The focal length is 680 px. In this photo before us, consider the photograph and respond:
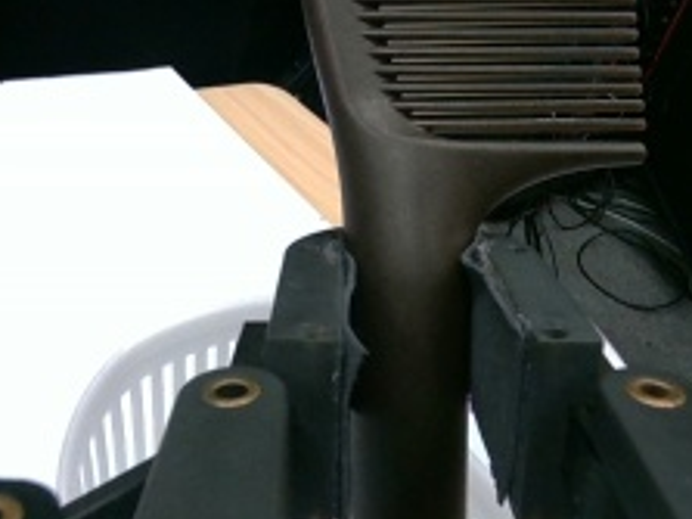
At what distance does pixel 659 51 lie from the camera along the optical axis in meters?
1.568

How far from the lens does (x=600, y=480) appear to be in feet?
0.228

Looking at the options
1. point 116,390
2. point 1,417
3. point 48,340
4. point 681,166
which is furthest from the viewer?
point 681,166

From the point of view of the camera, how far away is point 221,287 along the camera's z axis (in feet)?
1.092

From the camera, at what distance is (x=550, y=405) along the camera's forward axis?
0.245 ft

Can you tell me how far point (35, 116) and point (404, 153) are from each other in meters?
0.387

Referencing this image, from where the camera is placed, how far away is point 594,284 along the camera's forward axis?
1.579 metres

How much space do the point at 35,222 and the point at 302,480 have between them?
306mm

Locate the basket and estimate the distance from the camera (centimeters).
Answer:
(125, 414), 17.3 centimeters

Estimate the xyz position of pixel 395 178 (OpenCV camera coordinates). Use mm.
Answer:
(7, -11, 94)

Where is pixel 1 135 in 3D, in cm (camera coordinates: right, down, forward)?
(-20.1, -7.3, 39.3)

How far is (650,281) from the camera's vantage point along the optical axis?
1.630 metres

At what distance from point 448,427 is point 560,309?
1.06 inches

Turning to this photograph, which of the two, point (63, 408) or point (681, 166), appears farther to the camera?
point (681, 166)

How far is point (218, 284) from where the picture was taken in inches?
13.13

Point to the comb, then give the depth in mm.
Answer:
[439, 110], 96 mm

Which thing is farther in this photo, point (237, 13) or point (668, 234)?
point (668, 234)

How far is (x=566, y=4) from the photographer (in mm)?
96

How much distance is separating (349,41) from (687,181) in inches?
62.78
